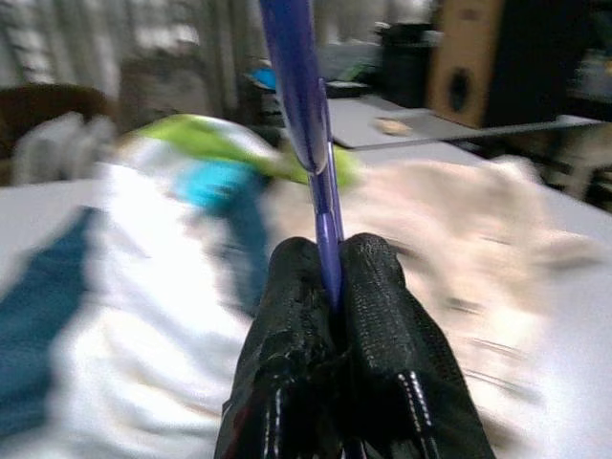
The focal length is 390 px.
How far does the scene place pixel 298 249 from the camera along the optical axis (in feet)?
0.29

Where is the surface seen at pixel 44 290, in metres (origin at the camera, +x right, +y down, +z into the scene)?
(-0.251, 0.059, 0.362)

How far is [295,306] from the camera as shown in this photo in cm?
6.7

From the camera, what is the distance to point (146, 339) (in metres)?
0.24

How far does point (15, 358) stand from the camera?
0.28m

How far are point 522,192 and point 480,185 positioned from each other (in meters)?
0.04

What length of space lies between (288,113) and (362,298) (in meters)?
0.04

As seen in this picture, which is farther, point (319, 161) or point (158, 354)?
point (158, 354)

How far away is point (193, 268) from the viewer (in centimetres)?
26.9

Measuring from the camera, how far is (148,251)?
271 millimetres

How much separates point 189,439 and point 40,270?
282 mm

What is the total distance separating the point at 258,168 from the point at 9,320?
257 millimetres

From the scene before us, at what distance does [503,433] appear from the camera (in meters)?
0.23

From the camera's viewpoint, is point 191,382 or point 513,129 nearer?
point 191,382

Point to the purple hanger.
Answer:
(303, 106)

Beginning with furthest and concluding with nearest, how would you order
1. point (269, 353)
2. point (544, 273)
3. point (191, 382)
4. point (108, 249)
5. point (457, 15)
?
1. point (457, 15)
2. point (544, 273)
3. point (108, 249)
4. point (191, 382)
5. point (269, 353)

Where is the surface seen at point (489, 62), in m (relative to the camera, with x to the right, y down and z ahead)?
(0.412, -0.378, 0.883)

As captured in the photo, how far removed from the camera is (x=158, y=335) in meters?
0.24
